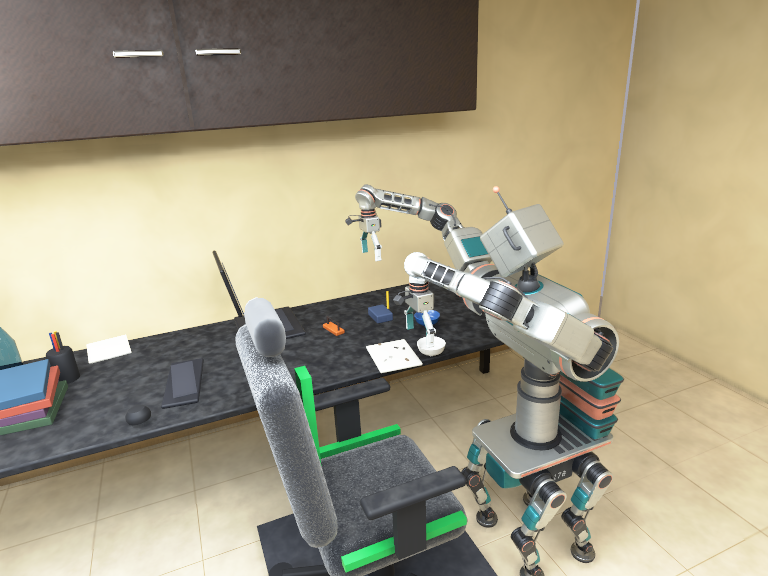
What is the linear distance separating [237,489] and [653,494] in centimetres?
203.2

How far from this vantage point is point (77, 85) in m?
1.961

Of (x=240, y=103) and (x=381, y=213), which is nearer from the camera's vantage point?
(x=240, y=103)

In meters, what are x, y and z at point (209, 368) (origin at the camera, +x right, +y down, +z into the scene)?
(-0.772, 0.356, 2.272)

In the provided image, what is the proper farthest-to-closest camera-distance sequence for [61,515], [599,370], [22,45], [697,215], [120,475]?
1. [697,215]
2. [120,475]
3. [61,515]
4. [22,45]
5. [599,370]

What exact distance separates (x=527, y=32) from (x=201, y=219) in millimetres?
2167

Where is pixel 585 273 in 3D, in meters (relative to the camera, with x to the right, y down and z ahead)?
(1.522, -0.110, 3.882)

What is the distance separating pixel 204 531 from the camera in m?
2.365

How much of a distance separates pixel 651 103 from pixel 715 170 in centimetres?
64.2

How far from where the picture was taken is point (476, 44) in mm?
2536

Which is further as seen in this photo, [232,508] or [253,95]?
[232,508]

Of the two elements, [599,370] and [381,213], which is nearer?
[599,370]

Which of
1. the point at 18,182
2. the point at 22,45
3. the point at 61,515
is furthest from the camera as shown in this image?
the point at 61,515

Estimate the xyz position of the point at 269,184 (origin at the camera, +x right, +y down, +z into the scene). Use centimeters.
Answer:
(-61.1, -55.2, 274.2)

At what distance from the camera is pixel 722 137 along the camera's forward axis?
301.4 cm

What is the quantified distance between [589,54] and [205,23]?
7.818ft

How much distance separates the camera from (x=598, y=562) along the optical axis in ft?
6.973

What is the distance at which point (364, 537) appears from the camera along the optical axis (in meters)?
1.711

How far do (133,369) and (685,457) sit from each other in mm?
2761

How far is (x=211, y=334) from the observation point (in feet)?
8.480

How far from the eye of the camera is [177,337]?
8.434 ft

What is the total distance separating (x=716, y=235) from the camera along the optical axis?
3158mm

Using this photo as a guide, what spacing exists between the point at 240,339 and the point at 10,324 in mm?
1553
